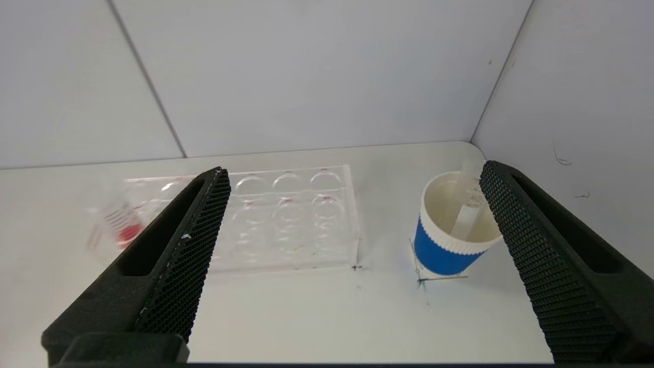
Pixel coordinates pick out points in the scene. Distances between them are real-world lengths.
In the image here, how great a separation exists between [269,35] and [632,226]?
349 mm

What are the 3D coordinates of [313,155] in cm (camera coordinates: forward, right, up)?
(45.1, -2.1, 4.4)

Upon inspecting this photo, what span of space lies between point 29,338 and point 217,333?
0.565ft

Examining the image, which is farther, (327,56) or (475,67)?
(475,67)

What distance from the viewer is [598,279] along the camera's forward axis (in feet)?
0.241

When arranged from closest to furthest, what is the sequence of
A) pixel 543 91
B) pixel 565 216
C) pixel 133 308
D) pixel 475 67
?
pixel 133 308
pixel 565 216
pixel 543 91
pixel 475 67

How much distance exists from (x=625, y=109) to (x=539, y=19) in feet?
0.441

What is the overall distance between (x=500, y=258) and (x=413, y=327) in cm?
12.6

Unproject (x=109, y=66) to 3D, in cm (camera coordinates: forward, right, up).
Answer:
(33.8, -22.5, 12.5)

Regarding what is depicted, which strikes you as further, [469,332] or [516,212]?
[469,332]

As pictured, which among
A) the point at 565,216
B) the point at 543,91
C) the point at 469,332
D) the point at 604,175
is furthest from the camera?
the point at 543,91

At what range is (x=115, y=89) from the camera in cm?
35.9

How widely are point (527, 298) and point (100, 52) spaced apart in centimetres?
48.8

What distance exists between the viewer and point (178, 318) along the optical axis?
8.2 cm

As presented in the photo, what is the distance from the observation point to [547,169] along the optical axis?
13.02 inches

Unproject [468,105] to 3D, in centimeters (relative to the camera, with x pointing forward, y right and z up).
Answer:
(42.2, 17.7, 10.6)

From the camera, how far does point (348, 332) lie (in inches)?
12.11

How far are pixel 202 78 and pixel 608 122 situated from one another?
37.7 cm

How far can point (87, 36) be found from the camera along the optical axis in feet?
1.030

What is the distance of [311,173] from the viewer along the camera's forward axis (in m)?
0.339

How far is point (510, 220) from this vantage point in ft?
0.341

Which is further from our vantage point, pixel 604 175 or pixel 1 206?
pixel 1 206

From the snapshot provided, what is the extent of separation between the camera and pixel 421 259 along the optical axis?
0.335 m
